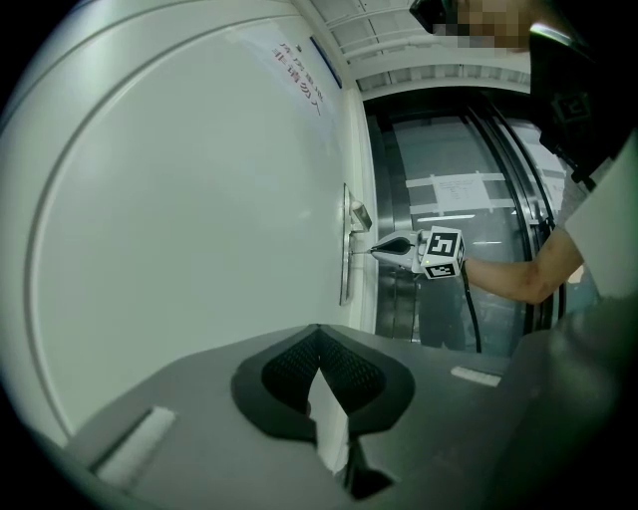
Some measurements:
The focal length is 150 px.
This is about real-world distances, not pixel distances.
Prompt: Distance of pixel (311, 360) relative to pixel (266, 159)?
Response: 8 inches.

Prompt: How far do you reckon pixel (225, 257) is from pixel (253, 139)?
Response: 5 inches.

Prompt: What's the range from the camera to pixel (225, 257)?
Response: 5 inches.

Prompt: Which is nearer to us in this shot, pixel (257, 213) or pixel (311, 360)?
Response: Pixel (311, 360).

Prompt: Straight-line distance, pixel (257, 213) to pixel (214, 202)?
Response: 2 inches.

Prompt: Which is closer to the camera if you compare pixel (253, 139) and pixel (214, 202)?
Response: Pixel (214, 202).

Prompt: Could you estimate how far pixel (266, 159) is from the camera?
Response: 6 inches.

